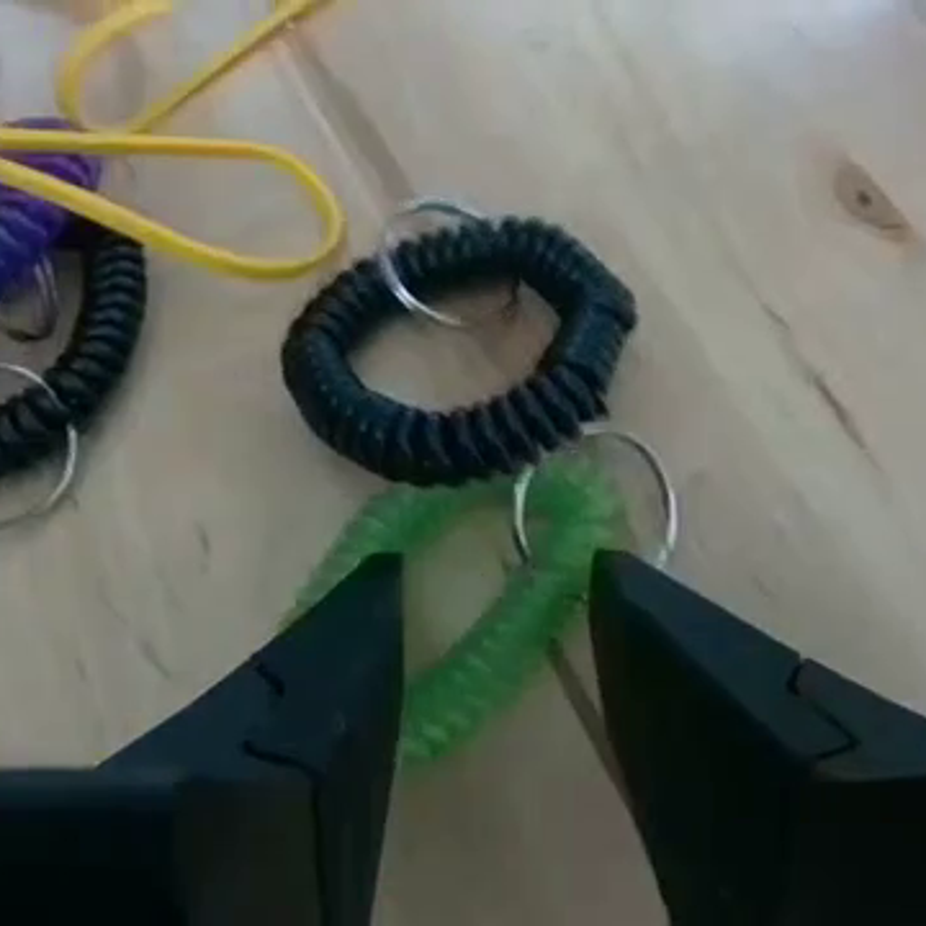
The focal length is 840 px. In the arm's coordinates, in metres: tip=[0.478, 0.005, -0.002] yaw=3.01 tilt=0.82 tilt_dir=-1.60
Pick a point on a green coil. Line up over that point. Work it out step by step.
Green coil: pixel (477, 677)
Spot straight below the gripper: (517, 611)
Offset right in the image ~ -0.006 m
Offset up in the image ~ -0.009 m
Image right, in the arm's axes = (cos(yaw), sin(yaw)) = (cos(3.01), sin(3.01)) = (-0.991, 0.131)
Image up, in the arm's axes = (-sin(yaw), cos(yaw)) = (-0.131, -0.991)
Move = offset right * image right + offset up * image up = -0.006 * (-0.991, 0.131) + (-0.009) * (-0.131, -0.991) = (0.007, 0.008) m
New position = tip + move = (0.478, 0.005) + (0.007, 0.008) = (0.485, 0.013) m
Distance to move = sqrt(0.007**2 + 0.008**2) = 0.011 m
Already lined up (within 0.02 m)? 0.011 < 0.02, so yes
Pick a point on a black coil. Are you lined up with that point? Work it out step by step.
Black coil: pixel (425, 448)
Spot straight below the gripper: (517, 611)
Offset right in the image ~ -0.012 m
Offset up in the image ~ 0.022 m
Image right, in the arm's axes = (cos(yaw), sin(yaw)) = (cos(3.01), sin(3.01)) = (-0.991, 0.131)
Image up, in the arm's axes = (-sin(yaw), cos(yaw)) = (-0.131, -0.991)
Move = offset right * image right + offset up * image up = -0.012 * (-0.991, 0.131) + 0.022 * (-0.131, -0.991) = (0.009, -0.023) m
New position = tip + move = (0.478, 0.005) + (0.009, -0.023) = (0.487, -0.018) m
Distance to move = sqrt(0.009**2 + (-0.023)**2) = 0.025 m
Lined up (within 0.02 m)? 0.025 >= 0.02, so no
